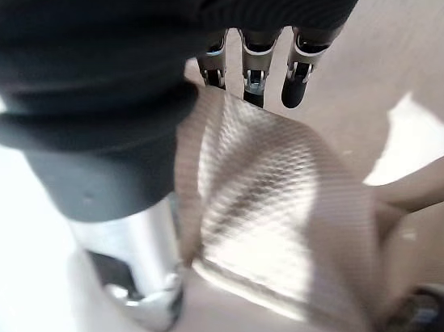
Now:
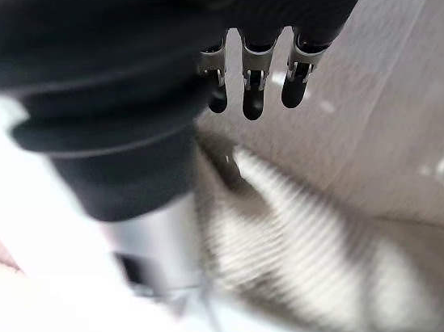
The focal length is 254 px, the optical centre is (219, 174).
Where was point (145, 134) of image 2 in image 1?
on the gripper
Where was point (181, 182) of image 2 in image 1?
on the gripper
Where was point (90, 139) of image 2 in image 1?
on the gripper
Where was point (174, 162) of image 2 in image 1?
on the gripper
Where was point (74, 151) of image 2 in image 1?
on the gripper
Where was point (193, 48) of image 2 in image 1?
on the gripper
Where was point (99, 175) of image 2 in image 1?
on the gripper
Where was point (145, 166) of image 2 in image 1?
on the gripper
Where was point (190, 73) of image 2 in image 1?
on the gripper
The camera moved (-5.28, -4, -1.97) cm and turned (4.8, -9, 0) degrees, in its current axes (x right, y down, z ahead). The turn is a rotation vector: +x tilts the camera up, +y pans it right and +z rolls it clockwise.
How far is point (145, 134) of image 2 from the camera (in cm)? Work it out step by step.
In image 1: it moves with the camera, so can't triangulate
Depth by eye ≈ 6.5 cm
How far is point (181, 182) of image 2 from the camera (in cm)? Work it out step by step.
In image 1: it moves with the camera, so can't triangulate
Depth by eye ≈ 8.6 cm
